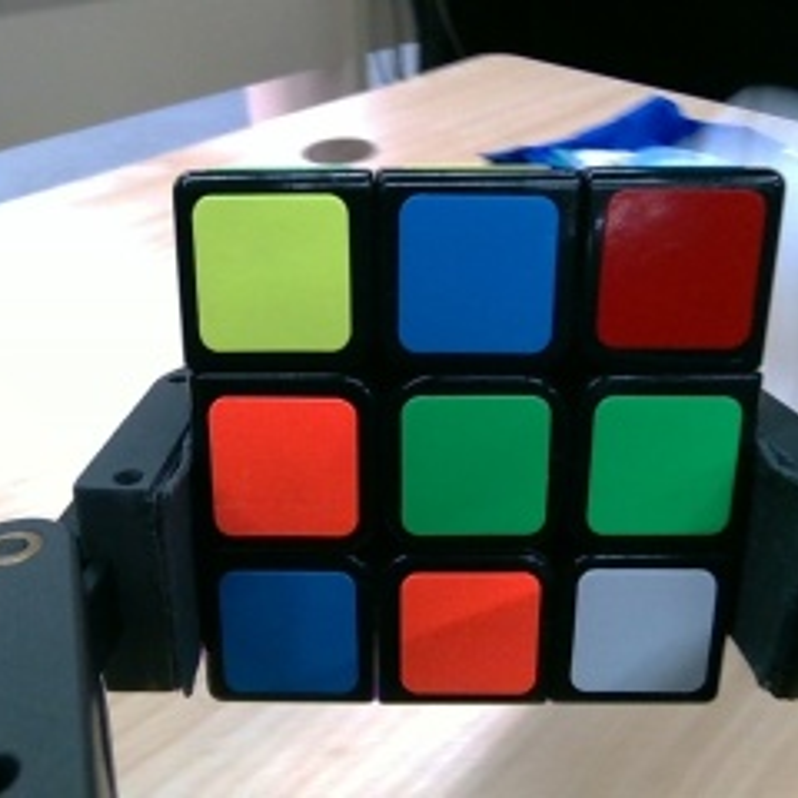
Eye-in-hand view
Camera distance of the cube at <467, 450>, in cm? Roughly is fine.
8
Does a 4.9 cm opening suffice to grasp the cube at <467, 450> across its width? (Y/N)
N.
